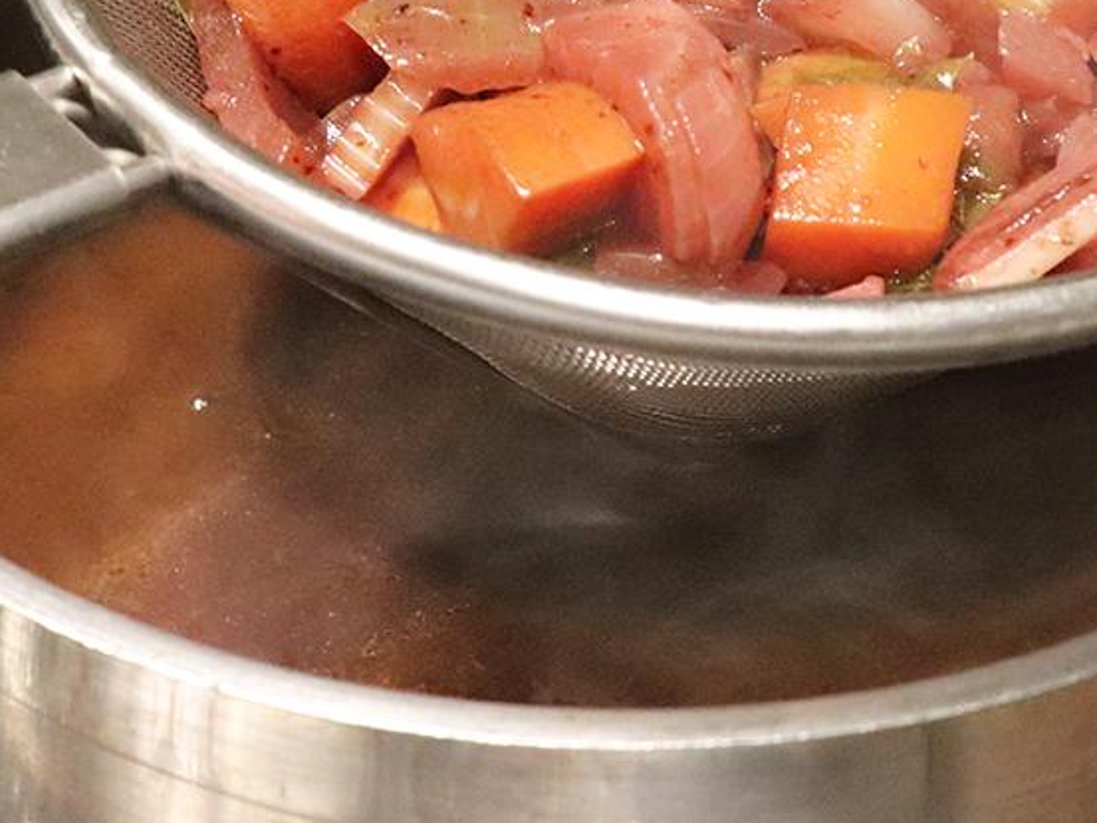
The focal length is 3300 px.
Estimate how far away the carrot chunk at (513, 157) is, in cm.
33.4
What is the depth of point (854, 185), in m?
0.336
